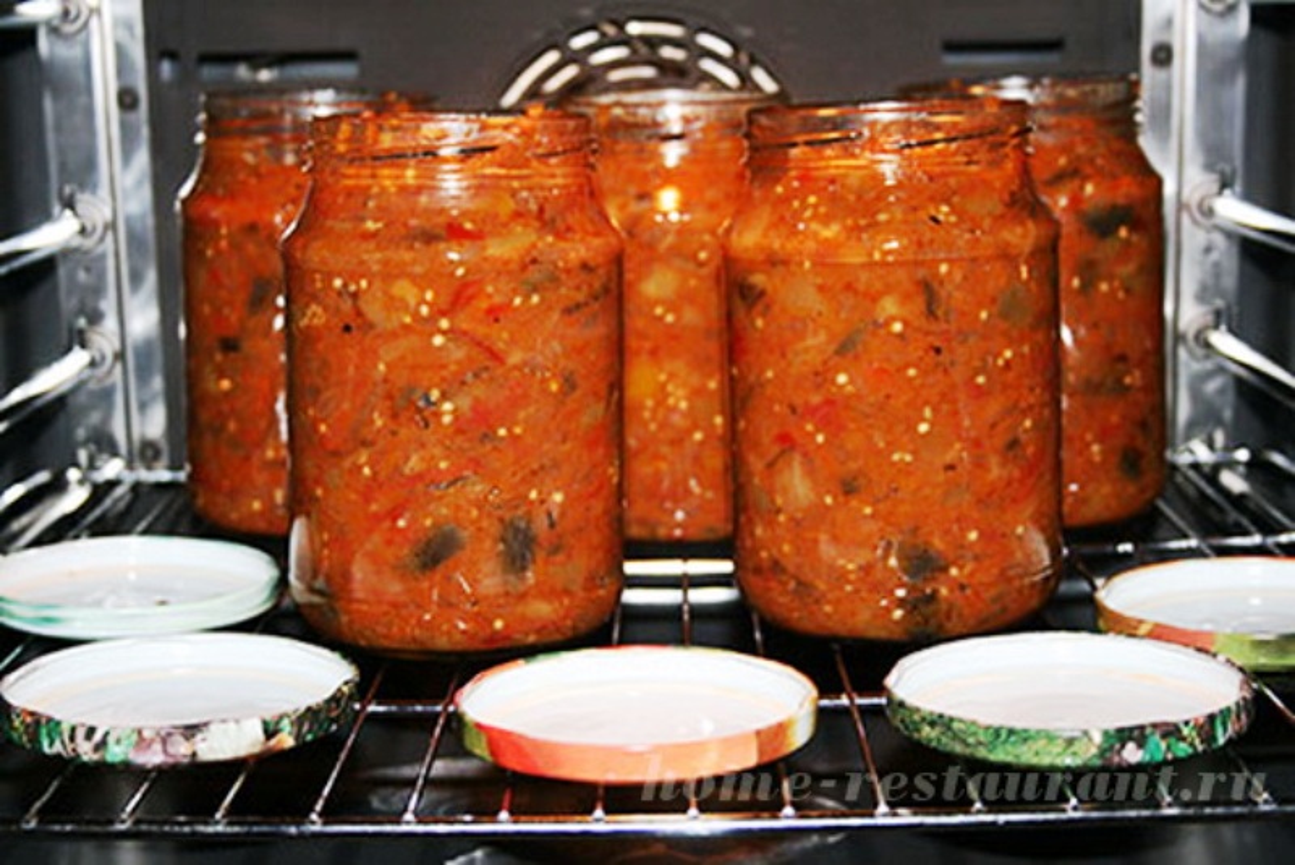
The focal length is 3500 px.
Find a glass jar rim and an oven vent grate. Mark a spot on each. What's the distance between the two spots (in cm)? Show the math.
Glass jar rim: pixel (450, 135), depth ≈ 102.1 cm
Oven vent grate: pixel (638, 60), depth ≈ 126.3 cm
Gap in the image plane ≈ 7.2 cm
Depth gap = 126.3 - 102.1 = 24.2 cm
Distance = √(gap in the image plane² + depth gap²) = √(7.2² + 24.2²) = 25.2 cm
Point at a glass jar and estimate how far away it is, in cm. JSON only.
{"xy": [895, 371], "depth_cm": 103.6}
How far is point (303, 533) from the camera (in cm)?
106.2
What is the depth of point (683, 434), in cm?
117.2
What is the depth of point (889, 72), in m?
1.268
